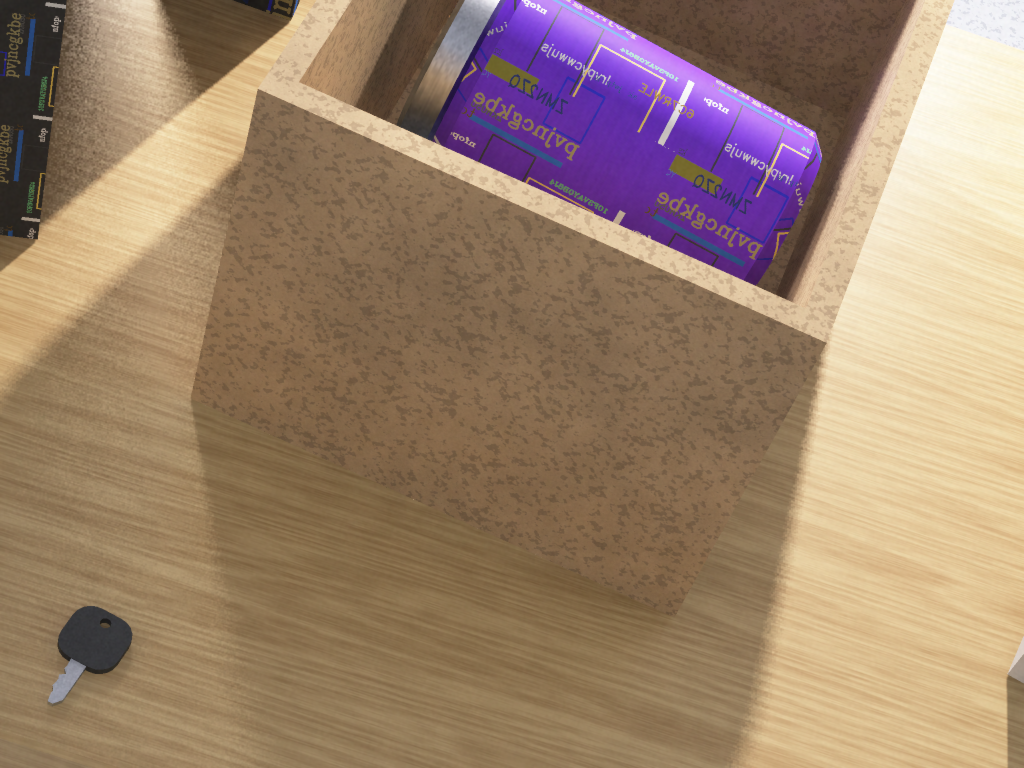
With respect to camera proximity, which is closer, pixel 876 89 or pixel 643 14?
pixel 876 89

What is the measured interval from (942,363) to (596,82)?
0.226m

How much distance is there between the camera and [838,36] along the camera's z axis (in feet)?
3.391

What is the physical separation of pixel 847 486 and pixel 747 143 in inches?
6.21

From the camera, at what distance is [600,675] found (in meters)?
0.860

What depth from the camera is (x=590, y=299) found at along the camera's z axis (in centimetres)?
77.6

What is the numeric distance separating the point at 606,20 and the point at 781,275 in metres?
0.167

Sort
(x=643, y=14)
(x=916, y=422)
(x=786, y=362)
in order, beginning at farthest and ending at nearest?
1. (x=643, y=14)
2. (x=916, y=422)
3. (x=786, y=362)

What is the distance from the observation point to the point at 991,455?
969mm

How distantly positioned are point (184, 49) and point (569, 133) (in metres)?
0.219

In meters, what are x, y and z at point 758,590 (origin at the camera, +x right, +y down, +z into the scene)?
(0.094, 0.079, 0.900)

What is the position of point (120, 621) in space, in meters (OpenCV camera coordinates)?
(-0.137, 0.083, 0.823)

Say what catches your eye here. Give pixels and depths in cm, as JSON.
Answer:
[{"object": "jar", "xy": [616, 129], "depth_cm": 85.7}]

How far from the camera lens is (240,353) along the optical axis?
2.825 ft

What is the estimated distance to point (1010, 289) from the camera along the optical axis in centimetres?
102.9

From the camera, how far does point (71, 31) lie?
98.9 centimetres

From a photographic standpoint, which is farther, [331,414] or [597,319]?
[331,414]

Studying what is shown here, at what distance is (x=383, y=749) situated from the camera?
82.1cm
